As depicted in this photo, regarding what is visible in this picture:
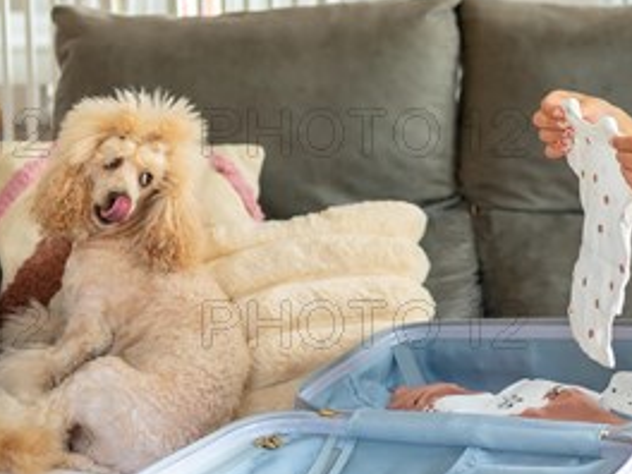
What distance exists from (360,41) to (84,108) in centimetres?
50

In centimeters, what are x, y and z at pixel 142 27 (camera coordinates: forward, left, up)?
(278, 26, 32)

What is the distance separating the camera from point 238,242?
252 centimetres

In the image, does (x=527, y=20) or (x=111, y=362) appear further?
(x=527, y=20)

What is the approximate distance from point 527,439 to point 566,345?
0.43 m

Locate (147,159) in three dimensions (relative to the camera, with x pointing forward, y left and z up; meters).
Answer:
(2.38, 0.22, 0.10)

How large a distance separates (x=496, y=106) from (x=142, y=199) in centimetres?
62

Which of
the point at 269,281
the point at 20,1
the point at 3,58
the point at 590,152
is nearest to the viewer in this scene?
the point at 590,152

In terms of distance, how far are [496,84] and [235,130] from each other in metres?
0.40

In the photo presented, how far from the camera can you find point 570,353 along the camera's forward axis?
2399 mm

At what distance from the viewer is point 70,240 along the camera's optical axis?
97.2 inches

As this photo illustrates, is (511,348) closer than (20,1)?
Yes

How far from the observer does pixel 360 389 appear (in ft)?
7.57

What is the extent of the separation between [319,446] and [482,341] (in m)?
0.41

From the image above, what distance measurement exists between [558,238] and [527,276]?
74mm

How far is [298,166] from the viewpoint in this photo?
8.83 ft

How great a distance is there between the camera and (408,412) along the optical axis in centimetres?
207

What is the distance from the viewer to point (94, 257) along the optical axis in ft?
7.83

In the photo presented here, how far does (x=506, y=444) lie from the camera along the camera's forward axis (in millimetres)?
2008

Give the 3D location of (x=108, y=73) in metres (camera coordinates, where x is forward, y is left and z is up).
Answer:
(2.72, 0.30, 0.24)

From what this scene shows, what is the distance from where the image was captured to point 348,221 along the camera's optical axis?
102 inches

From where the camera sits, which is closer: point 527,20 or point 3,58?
point 527,20

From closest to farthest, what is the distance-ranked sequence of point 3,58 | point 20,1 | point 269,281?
point 269,281, point 3,58, point 20,1
